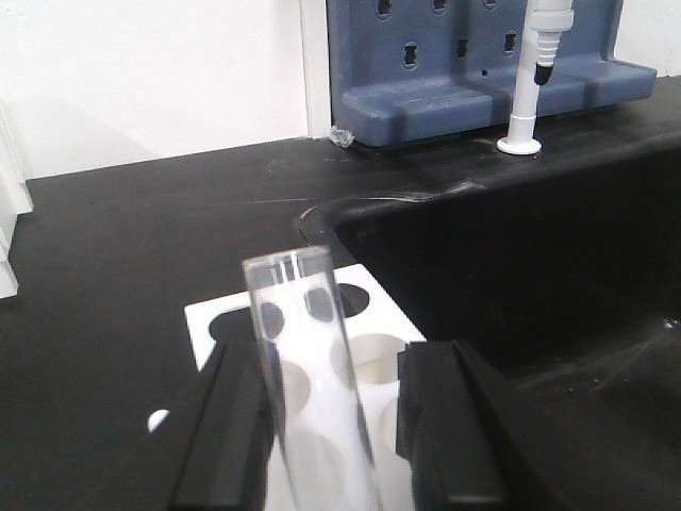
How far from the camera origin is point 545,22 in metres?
0.338

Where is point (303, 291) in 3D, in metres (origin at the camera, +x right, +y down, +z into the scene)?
(-0.007, 0.011, 0.111)

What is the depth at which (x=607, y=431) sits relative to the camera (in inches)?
22.75

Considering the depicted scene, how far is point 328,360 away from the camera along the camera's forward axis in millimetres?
109

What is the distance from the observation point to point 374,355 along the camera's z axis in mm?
168

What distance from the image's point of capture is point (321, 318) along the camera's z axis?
0.366 feet

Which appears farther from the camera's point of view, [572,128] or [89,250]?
[572,128]

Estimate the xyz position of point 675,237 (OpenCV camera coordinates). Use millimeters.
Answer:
(396, -3, 627)

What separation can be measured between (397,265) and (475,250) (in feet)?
0.283

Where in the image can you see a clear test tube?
(310, 362)

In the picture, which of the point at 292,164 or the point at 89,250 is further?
the point at 292,164

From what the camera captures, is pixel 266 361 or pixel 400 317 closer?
pixel 266 361

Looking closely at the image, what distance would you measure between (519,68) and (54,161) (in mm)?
478

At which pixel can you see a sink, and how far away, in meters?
(510,277), 0.557 meters

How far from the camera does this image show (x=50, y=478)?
0.779 feet

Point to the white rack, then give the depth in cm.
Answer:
(366, 320), 17.7 cm

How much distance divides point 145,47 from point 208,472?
533mm

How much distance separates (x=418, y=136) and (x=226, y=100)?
0.214 metres

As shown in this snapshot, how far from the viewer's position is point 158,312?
0.340 meters

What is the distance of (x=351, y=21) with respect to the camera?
56.2 centimetres
